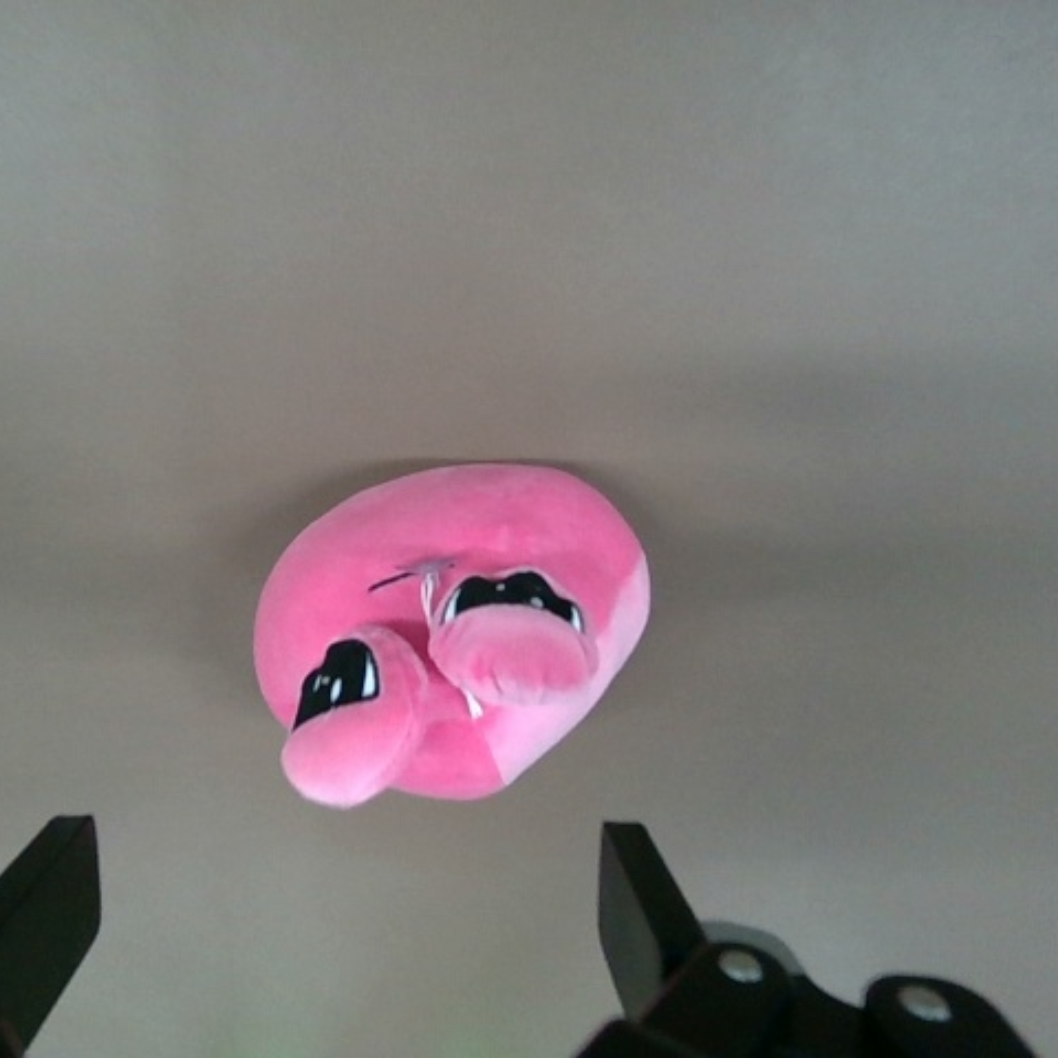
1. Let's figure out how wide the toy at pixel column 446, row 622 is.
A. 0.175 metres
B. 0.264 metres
A
